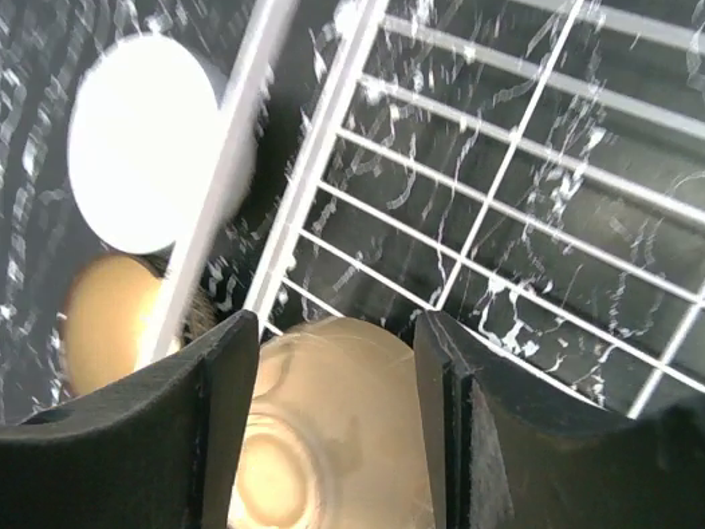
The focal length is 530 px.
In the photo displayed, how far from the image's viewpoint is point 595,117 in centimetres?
23.3

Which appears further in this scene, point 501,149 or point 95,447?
point 501,149

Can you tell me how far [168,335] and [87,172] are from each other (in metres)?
0.138

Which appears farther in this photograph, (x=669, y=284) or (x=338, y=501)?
(x=669, y=284)

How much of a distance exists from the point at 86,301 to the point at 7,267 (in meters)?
0.198

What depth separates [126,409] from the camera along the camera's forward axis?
0.264ft

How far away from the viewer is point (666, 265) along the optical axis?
22.0 centimetres

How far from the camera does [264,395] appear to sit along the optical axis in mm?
203

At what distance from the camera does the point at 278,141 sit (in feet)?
1.055

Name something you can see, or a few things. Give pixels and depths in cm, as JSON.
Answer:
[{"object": "tan bowl", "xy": [334, 336], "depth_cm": 22.2}]

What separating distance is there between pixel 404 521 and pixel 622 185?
0.168 meters

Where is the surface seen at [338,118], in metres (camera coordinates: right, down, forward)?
(-0.006, -0.068, 0.245)

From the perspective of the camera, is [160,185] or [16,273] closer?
[160,185]

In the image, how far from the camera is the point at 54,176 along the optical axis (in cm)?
43.7

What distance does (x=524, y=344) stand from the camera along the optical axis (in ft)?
0.824

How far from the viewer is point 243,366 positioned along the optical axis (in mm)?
133

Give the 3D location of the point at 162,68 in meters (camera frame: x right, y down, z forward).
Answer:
(-0.099, -0.103, 0.277)

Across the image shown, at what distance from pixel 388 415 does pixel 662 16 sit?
0.664ft
